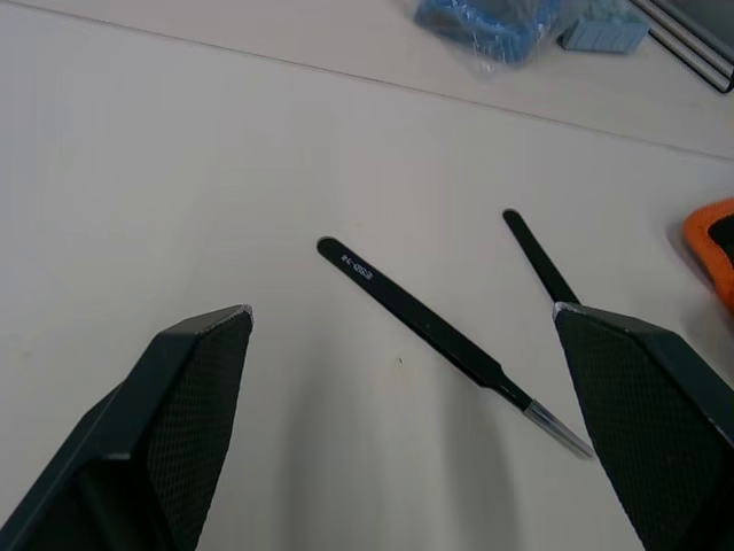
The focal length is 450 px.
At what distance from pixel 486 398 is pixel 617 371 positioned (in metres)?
0.07

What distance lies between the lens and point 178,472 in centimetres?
6.3

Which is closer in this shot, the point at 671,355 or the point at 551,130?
the point at 671,355

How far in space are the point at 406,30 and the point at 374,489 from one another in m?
0.29

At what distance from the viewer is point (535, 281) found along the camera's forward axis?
0.581ft

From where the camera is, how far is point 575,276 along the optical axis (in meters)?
0.18

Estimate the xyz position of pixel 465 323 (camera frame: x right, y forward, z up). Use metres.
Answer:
(0.034, 0.158, -0.017)

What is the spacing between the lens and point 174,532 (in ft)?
0.20

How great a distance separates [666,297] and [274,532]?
0.18 meters

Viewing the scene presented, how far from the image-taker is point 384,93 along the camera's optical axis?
24.9cm

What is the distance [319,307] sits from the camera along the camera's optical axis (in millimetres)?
152

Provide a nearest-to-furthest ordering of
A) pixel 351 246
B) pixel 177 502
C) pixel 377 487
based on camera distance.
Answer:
pixel 177 502 < pixel 377 487 < pixel 351 246

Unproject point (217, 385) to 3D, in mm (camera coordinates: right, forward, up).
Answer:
(-26, 78, -19)

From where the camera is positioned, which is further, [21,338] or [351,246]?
[351,246]

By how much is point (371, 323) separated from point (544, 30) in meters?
0.26

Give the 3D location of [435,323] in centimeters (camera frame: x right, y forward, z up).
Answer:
(2.3, 15.5, -1.6)

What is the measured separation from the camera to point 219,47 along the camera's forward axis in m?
0.25

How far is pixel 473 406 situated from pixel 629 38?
0.34 m

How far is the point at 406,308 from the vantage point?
15.7 cm

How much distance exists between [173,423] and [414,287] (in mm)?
112

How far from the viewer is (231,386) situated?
0.09 metres

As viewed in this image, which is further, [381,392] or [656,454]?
[381,392]

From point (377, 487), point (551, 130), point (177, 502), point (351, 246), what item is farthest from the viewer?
point (551, 130)
